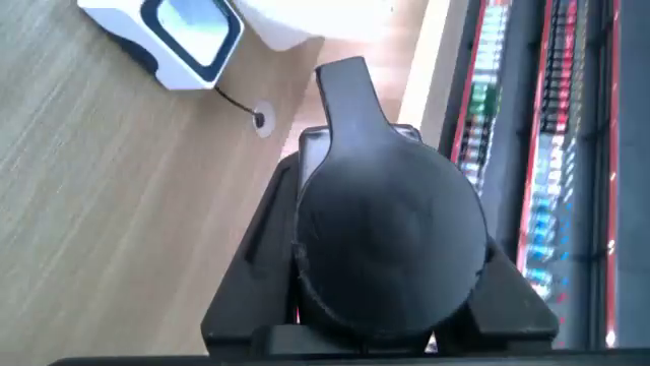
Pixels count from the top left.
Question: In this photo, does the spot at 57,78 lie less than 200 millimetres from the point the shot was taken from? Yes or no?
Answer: No

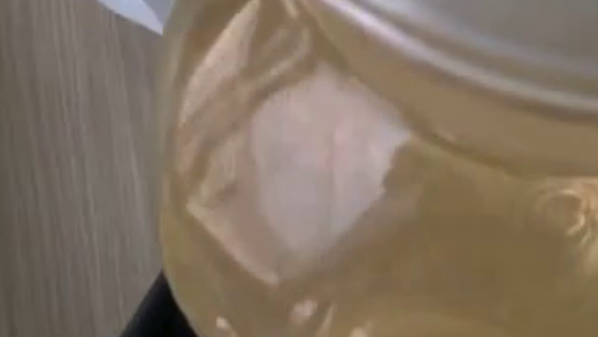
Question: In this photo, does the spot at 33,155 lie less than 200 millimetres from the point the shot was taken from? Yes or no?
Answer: No

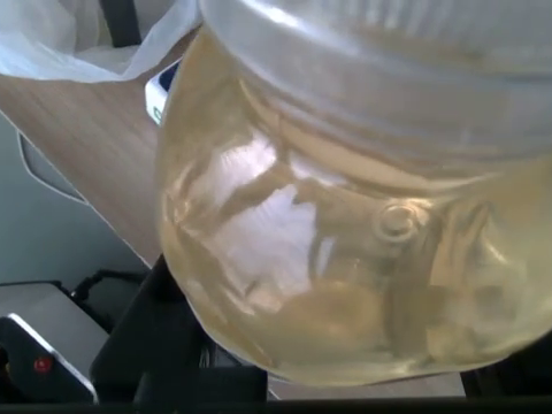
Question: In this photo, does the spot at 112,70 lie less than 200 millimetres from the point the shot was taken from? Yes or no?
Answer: No

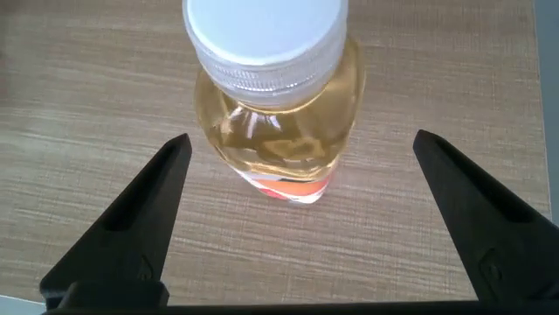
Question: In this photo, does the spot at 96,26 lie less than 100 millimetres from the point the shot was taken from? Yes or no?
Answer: No

